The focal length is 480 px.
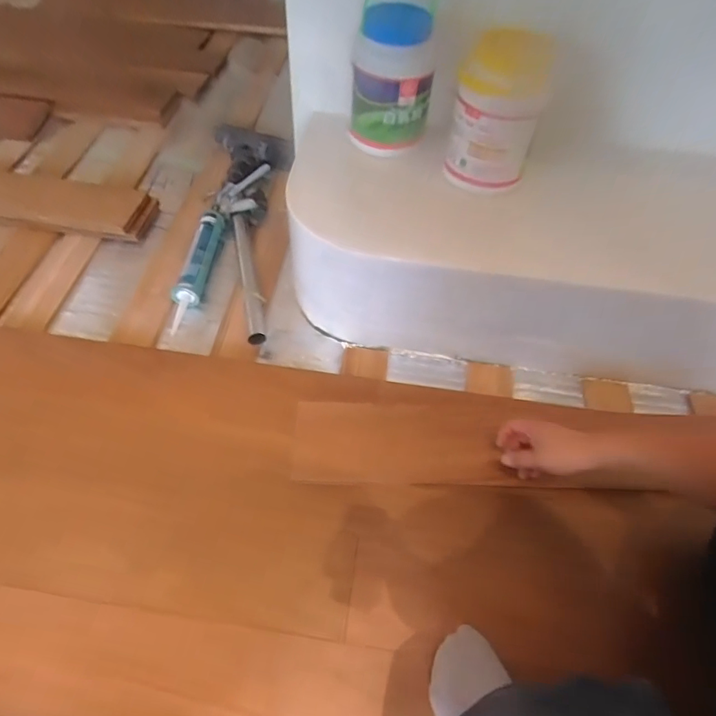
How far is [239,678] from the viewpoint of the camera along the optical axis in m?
0.581

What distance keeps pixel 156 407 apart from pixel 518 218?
818 mm

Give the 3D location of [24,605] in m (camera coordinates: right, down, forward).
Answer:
(-0.433, 0.320, 0.618)

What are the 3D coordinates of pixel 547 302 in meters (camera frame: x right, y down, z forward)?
(0.308, -0.091, 0.774)

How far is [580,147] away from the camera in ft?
2.858

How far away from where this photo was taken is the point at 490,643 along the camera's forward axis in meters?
0.612

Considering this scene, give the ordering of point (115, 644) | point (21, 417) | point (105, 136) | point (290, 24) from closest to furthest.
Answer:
point (115, 644) → point (21, 417) → point (290, 24) → point (105, 136)

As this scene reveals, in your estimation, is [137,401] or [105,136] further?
[105,136]

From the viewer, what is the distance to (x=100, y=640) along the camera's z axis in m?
0.597

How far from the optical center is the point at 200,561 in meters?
0.653

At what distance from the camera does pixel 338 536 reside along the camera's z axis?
68.3cm

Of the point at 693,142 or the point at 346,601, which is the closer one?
the point at 346,601

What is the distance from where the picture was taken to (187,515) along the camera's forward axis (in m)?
0.688

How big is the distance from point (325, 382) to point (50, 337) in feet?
1.719

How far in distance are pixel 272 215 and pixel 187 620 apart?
83.7 centimetres

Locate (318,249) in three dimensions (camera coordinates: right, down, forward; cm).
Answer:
(-6.3, -17.2, 76.0)

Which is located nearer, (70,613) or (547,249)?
(70,613)

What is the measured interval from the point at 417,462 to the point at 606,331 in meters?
0.396

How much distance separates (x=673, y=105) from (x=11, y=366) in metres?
1.260

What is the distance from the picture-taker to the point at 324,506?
701 millimetres

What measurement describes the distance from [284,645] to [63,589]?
303mm

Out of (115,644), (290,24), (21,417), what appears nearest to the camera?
(115,644)

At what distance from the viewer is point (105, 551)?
65.8 cm
